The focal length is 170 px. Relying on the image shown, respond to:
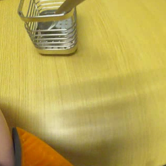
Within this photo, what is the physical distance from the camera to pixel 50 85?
0.239m

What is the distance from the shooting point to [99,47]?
0.872ft

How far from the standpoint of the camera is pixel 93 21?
11.59 inches

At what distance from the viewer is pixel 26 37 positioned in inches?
11.27

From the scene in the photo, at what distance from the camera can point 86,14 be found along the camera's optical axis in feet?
0.995

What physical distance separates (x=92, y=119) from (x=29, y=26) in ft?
0.575

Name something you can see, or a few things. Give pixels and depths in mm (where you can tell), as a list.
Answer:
- spoon [69, 2]
- desk [136, 76]: 240 mm

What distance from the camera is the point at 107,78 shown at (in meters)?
0.241

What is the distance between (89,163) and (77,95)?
10.3cm

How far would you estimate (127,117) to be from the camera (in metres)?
0.213

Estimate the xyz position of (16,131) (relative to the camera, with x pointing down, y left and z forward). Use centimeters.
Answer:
(4.5, 4.9, 12.2)

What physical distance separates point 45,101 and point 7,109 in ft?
0.188

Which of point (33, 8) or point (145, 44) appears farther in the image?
point (145, 44)

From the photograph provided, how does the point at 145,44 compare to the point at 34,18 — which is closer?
the point at 34,18

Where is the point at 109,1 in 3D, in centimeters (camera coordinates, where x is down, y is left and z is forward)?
(-18.2, -7.1, 31.6)

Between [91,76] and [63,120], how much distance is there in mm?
78

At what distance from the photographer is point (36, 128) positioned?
209 millimetres

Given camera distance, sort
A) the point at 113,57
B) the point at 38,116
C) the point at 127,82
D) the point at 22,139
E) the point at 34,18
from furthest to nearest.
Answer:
the point at 113,57
the point at 127,82
the point at 38,116
the point at 34,18
the point at 22,139
